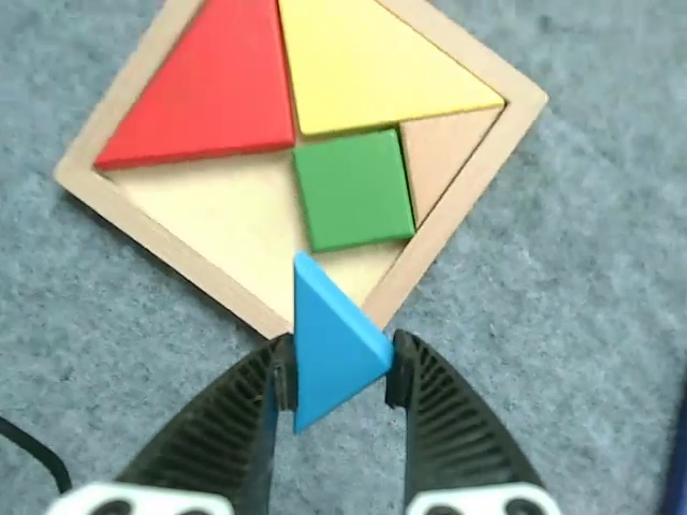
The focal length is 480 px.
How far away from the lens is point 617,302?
6.70 inches

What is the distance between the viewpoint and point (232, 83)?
0.523 ft

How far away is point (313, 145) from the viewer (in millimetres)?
160

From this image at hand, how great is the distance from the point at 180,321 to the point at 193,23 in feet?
0.33

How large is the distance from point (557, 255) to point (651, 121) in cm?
5.6

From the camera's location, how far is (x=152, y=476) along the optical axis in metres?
0.08

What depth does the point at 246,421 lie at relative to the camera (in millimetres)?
92

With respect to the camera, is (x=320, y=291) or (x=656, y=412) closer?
(x=320, y=291)

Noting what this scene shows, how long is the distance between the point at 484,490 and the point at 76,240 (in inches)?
6.29

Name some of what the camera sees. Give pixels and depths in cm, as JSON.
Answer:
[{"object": "yellow triangle", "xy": [371, 59], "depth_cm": 15.8}, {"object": "square wooden tray", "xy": [173, 251], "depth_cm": 16.3}, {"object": "blue triangle", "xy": [329, 344], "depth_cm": 11.2}, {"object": "green square", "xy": [353, 190], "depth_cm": 16.0}, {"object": "red triangle", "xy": [208, 91], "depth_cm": 16.0}]

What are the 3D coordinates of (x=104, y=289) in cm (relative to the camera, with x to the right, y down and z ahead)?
(-9.0, 1.1, 17.4)

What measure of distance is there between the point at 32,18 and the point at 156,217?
0.273ft

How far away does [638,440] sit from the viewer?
0.565 ft

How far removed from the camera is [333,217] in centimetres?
16.0

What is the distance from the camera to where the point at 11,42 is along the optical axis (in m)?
0.17

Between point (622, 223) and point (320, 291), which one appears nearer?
point (320, 291)

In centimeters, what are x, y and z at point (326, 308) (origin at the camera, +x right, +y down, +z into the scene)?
(-0.7, 1.1, 11.0)
